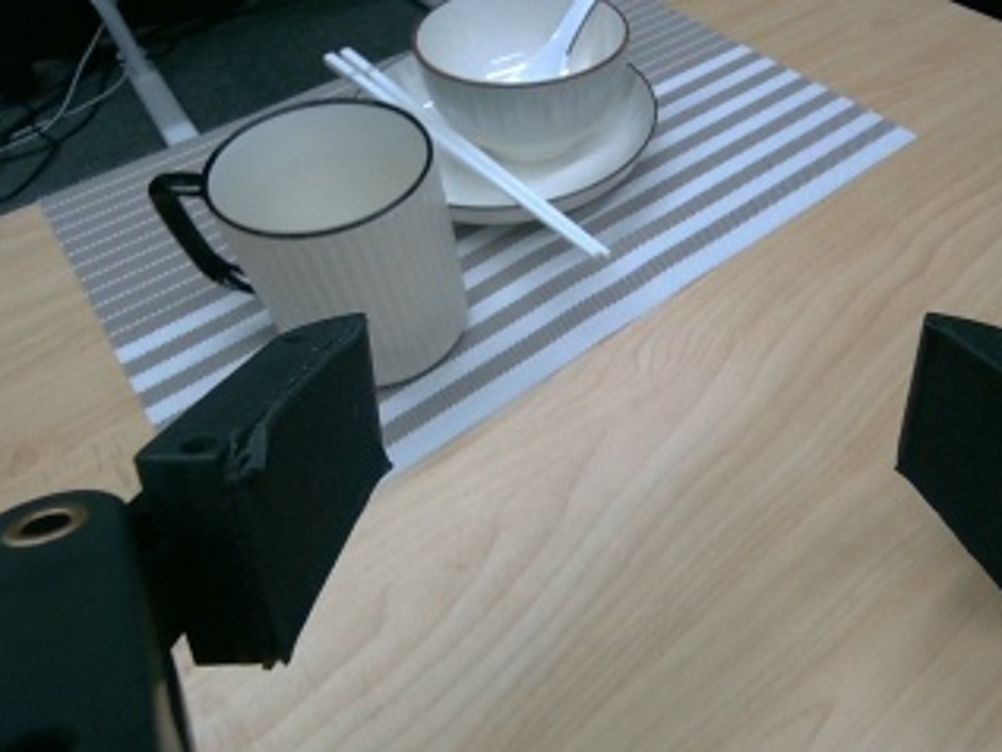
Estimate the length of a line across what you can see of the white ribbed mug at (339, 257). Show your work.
Real size ≈ 12.3 cm
Edge pixels: (260, 118), (407, 376)
Apparent size = √((407 - 260)² + (376 - 118)²) = 297 px
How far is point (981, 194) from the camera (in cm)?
39.0
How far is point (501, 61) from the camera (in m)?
0.40
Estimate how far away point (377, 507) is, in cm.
28.0
